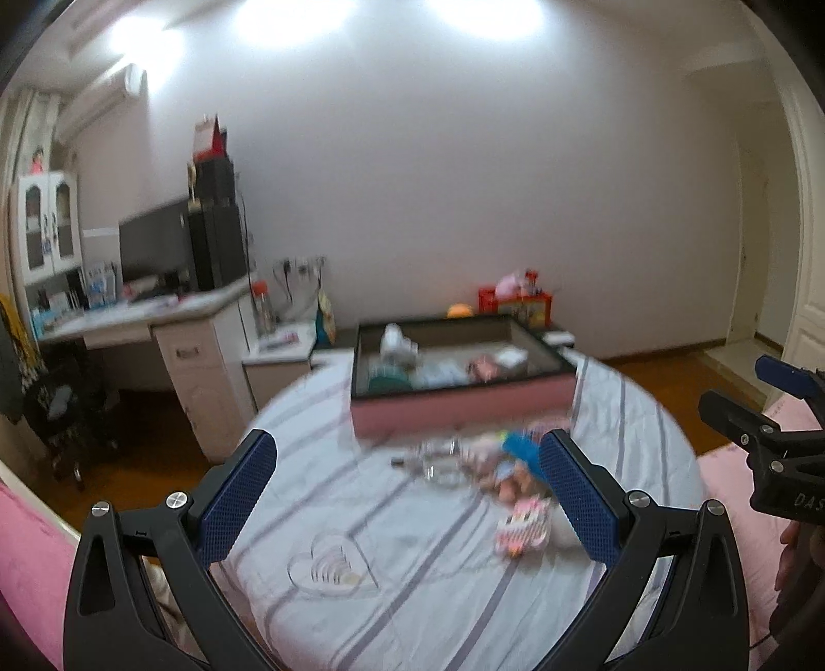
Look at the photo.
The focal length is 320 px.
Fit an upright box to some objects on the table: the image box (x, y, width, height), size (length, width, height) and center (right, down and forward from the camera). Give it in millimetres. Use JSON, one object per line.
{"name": "clear plastic object", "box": [392, 438, 78, 50], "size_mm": [64, 63, 17], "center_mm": [16, 120, 297]}

